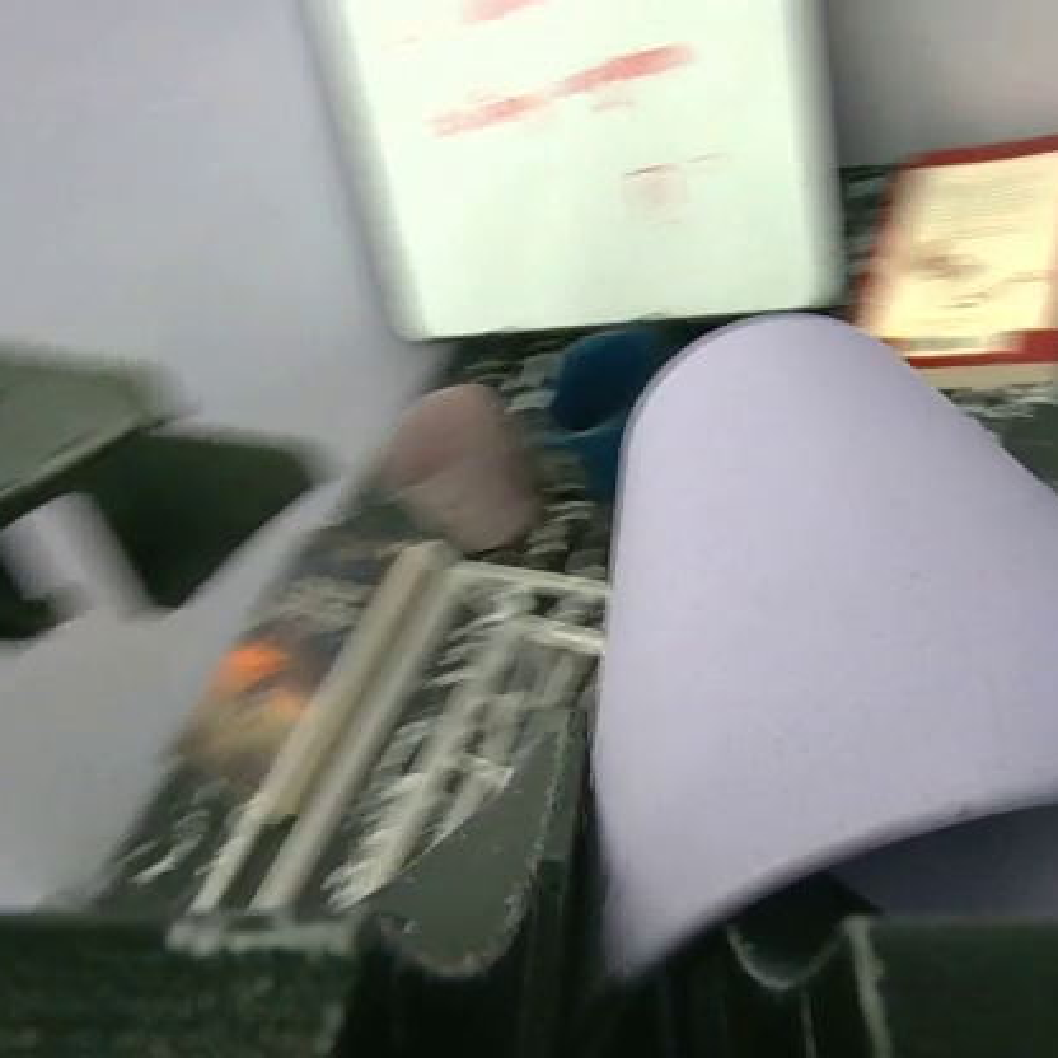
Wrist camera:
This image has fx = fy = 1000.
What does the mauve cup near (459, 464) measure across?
around 8.6 cm
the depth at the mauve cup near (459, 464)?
around 63.9 cm
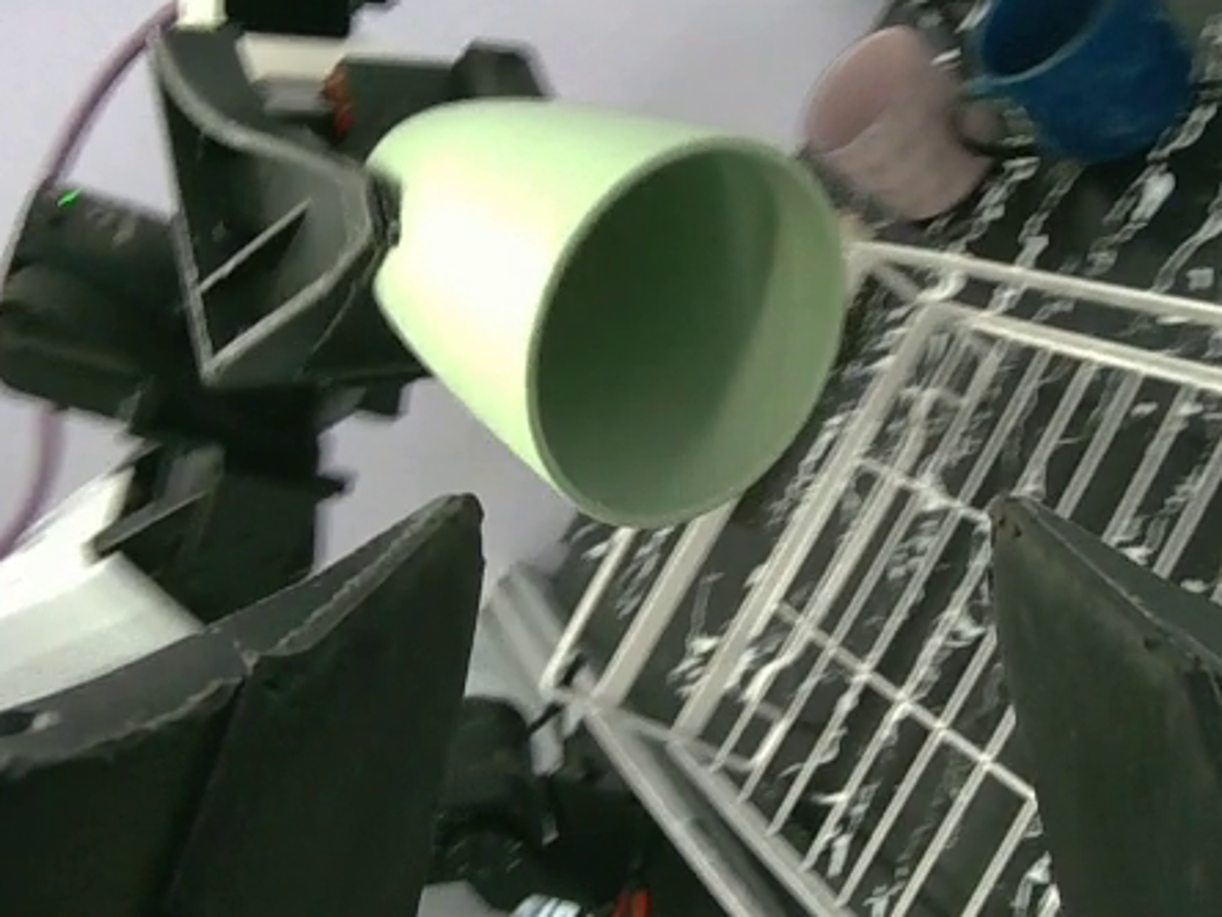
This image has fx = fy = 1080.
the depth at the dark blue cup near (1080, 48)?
around 51.1 cm
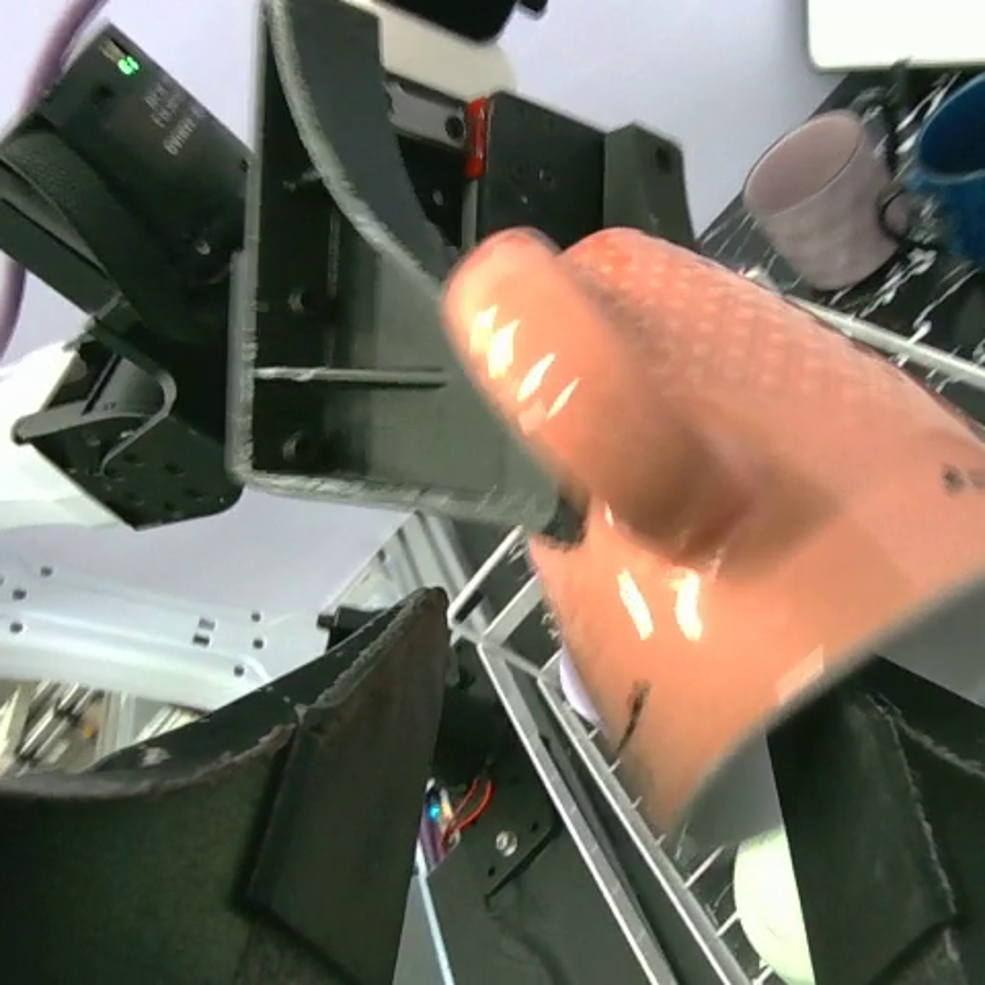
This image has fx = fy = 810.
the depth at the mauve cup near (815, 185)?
around 56.0 cm
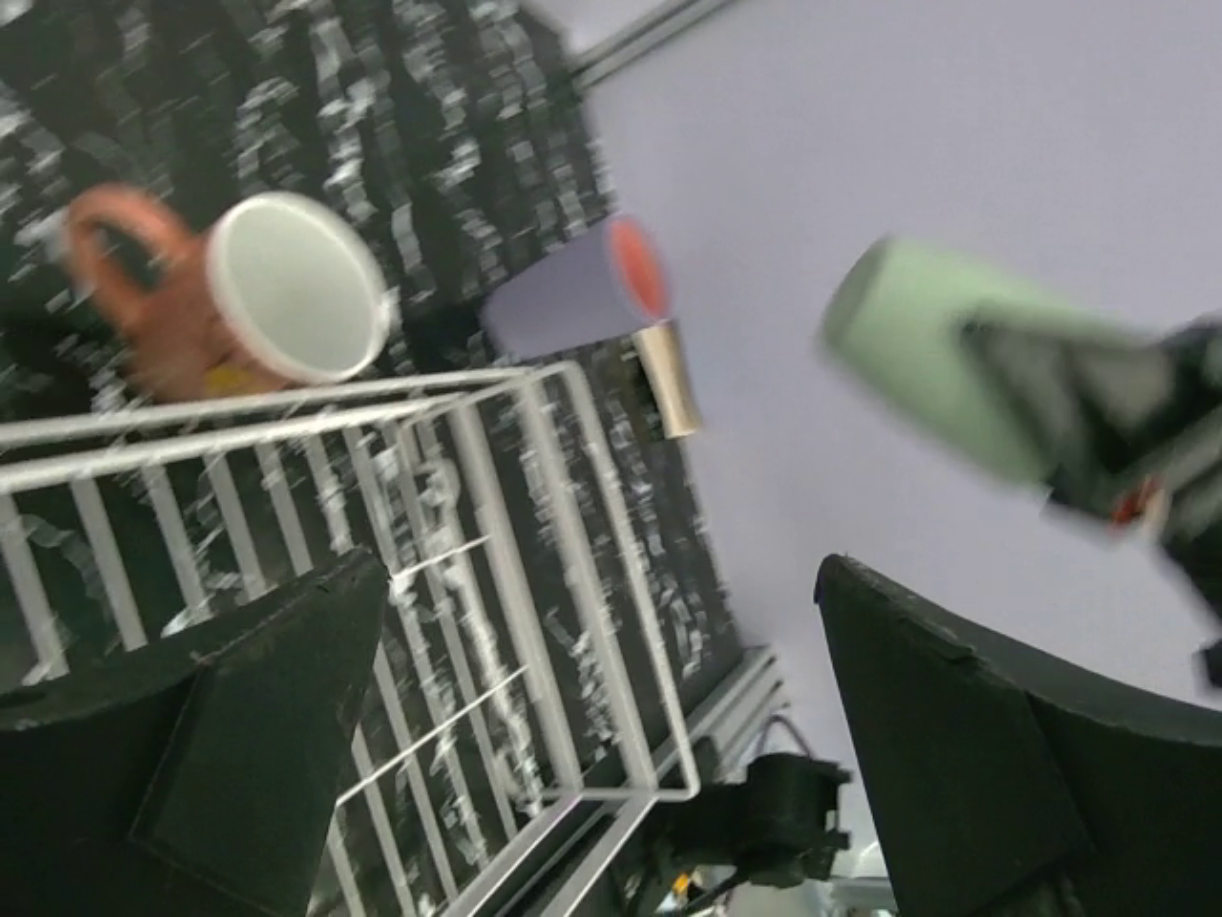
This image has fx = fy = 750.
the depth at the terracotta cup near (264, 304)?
around 32.1 cm
